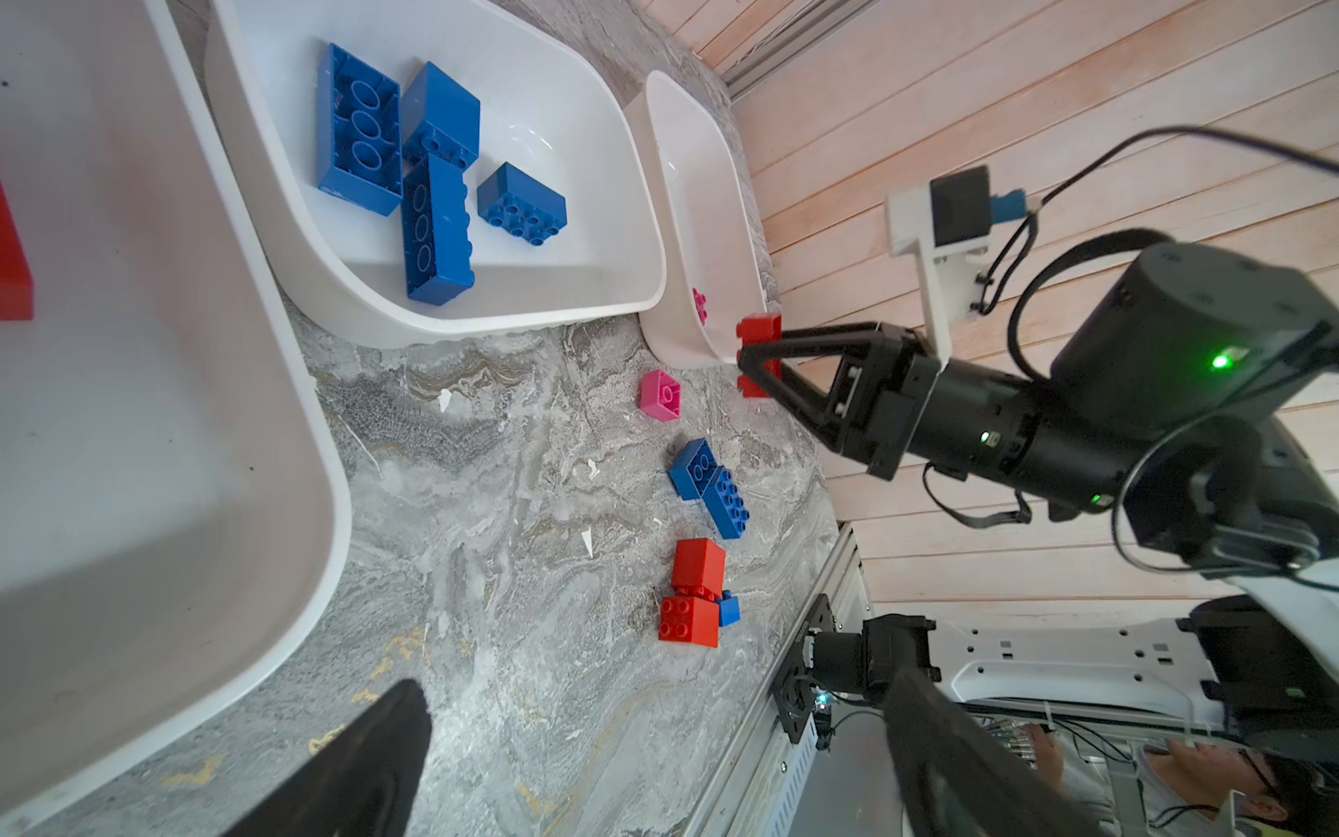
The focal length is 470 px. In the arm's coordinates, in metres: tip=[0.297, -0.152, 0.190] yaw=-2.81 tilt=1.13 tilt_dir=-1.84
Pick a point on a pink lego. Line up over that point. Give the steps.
Pink lego: at (657, 385)
Spot straight below the gripper: (326, 667)
Gap right in the picture ~ 0.194 m
Gap up in the picture ~ 0.190 m
Picture right, in the arm's axes = (cos(yaw), sin(yaw)) = (cos(-2.81), sin(-2.81)) = (-0.946, -0.326)
Picture up, in the arm's axes = (-sin(yaw), cos(yaw)) = (0.326, -0.946)
Move = gap right * picture right + gap up * picture up = 0.194 * (-0.946, -0.326) + 0.190 * (0.326, -0.946) = (-0.122, -0.243) m
New position = tip + move = (0.297, -0.152) + (-0.122, -0.243) = (0.175, -0.395) m
Length of the move = sqrt((-0.122)**2 + (-0.243)**2) = 0.272 m
Lined up before the move (within 0.02 m)? 0.272 >= 0.02, so no
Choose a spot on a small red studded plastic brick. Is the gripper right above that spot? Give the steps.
Small red studded plastic brick: at (690, 617)
Spot straight below the gripper: (326, 667)
Gap right in the picture ~ 0.235 m
Gap up in the picture ~ 0.020 m
Picture right, in the arm's axes = (cos(yaw), sin(yaw)) = (cos(-2.81), sin(-2.81)) = (-0.946, -0.326)
Picture up, in the arm's axes = (-sin(yaw), cos(yaw)) = (0.326, -0.946)
Move = gap right * picture right + gap up * picture up = 0.235 * (-0.946, -0.326) + 0.020 * (0.326, -0.946) = (-0.216, -0.096) m
New position = tip + move = (0.297, -0.152) + (-0.216, -0.096) = (0.081, -0.248) m
Length of the move = sqrt((-0.216)**2 + (-0.096)**2) = 0.236 m
Lined up (within 0.02 m)? 0.236 >= 0.02, so no
